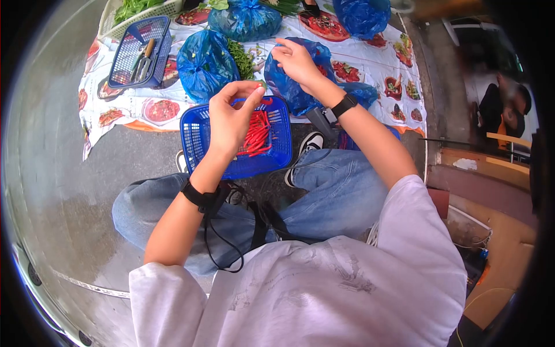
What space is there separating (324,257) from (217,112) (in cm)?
31.5

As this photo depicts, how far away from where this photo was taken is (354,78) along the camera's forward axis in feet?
2.637

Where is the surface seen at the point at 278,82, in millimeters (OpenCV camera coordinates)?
(24, -323, 572)

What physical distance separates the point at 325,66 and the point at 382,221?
592 mm

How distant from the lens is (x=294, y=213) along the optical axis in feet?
1.578

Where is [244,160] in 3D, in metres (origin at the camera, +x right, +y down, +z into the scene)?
(-0.102, -0.050, 0.666)

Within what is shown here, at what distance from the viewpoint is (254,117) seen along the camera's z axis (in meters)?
0.653

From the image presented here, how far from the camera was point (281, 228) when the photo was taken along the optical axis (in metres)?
0.470

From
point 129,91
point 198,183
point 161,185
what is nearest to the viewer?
point 198,183

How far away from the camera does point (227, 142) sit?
10.46 inches

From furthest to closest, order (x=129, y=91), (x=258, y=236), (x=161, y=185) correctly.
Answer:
(x=129, y=91)
(x=258, y=236)
(x=161, y=185)

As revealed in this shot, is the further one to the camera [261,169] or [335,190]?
[261,169]

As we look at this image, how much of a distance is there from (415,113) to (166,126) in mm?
1607

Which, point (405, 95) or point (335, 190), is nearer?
point (335, 190)

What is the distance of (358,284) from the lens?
0.209m

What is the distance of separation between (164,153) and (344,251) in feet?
2.444

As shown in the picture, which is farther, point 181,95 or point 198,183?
point 181,95

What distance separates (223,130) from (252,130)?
403mm

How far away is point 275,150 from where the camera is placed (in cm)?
67.2

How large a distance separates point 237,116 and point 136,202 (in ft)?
0.794

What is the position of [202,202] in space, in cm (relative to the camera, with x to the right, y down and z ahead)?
(-11.2, 4.6, 26.9)

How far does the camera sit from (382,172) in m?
0.291

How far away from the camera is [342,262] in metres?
0.251
